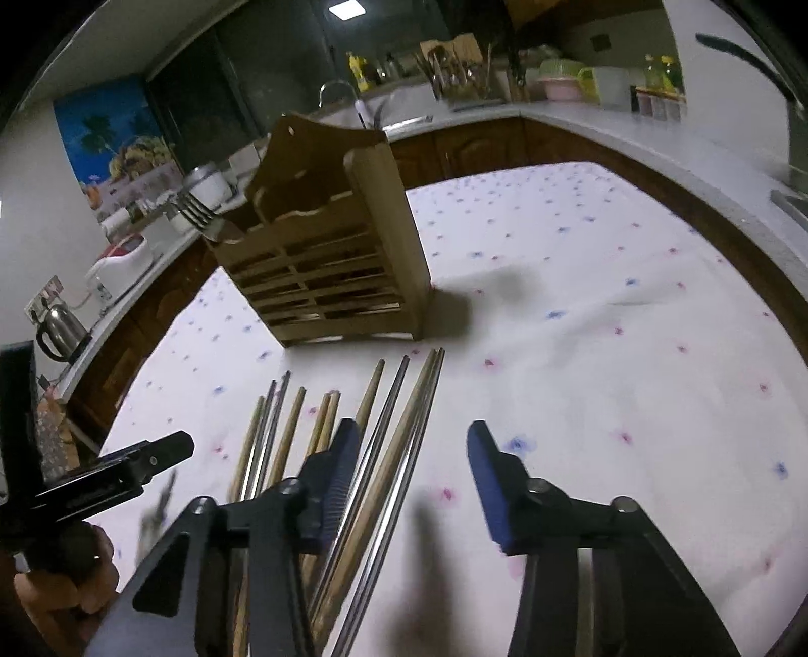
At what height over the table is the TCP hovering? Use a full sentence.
The fingertips are 1.6 in off the table.
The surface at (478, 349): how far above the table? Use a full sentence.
The surface at (478, 349) is 0.0 in above the table.
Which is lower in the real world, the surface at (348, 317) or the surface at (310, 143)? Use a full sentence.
The one that's lower is the surface at (348, 317).
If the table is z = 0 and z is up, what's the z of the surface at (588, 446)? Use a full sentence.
The surface at (588, 446) is 0.0 in above the table.
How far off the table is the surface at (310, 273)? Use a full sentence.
Relative to the table, the height of the surface at (310, 273) is 2.7 in.
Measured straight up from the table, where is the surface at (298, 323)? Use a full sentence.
The surface at (298, 323) is 1.0 in above the table.
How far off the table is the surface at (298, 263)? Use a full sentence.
The surface at (298, 263) is 3.1 in above the table.
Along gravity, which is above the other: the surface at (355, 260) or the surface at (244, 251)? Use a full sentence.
Of the surface at (355, 260) and the surface at (244, 251), the surface at (244, 251) is higher.
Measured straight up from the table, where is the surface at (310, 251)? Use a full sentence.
The surface at (310, 251) is 3.4 in above the table.
